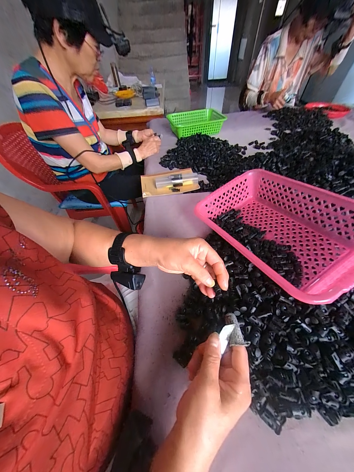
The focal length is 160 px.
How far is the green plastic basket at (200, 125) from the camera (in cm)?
92.4
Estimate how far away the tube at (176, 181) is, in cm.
59.2
